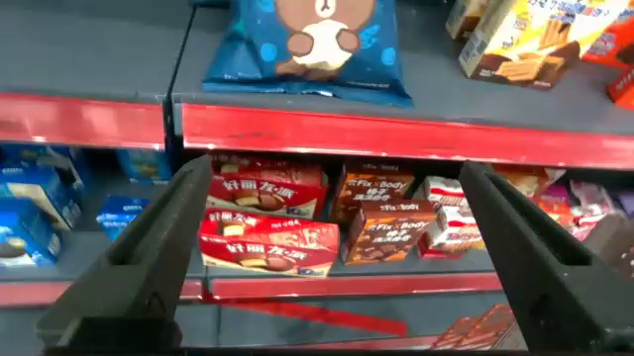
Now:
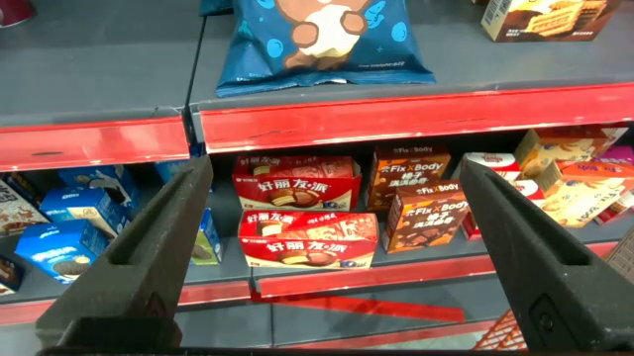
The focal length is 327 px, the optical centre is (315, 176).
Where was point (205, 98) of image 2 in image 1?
[189, 90]
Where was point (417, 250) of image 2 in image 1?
[373, 264]
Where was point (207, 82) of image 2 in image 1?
[192, 74]
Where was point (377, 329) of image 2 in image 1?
[324, 338]
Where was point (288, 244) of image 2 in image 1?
[249, 246]
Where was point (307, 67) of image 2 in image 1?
[297, 76]
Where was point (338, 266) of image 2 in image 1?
[295, 273]
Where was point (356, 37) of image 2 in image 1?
[348, 54]
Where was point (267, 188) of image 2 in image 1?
[233, 187]
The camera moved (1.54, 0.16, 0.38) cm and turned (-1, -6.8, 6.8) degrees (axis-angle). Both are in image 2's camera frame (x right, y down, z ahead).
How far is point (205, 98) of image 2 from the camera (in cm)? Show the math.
Same point in image 1: (189, 90)
Lens distortion: small
Corrected for the turn = (189, 90) rotated by (1, 6.8, -6.8) degrees = (222, 100)
Shift in x = 222 - 205 = 17 px
Pixels from centre = 222 - 315 = -93 px
Depth = (focal length * move right - pixels from centre * move ahead) / shift = (327 * 1.54 - (-93) * 0.38) / 17 = (503.58 - (-35.34)) / 17 = 538.92 / 17 = 31.7 cm
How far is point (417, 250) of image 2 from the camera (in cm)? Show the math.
Same point in image 1: (373, 264)
Lens distortion: small
Corrected for the turn = (373, 264) rotated by (1, 6.8, -6.8) degrees = (424, 251)
Shift in x = 424 - 417 = 7 px, too small to triangulate
Depth: about 77.6 cm
